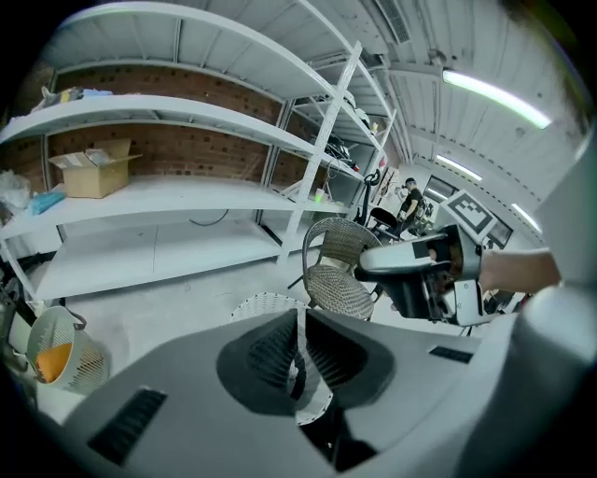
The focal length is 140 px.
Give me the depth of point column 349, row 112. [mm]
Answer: 824 millimetres
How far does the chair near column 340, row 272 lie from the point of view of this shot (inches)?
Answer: 35 inches
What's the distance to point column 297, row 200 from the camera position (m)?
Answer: 1.04 metres
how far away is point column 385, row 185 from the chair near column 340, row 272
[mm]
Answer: 3696 millimetres
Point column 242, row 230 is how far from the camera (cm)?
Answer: 128 centimetres
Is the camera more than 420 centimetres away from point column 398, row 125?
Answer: no
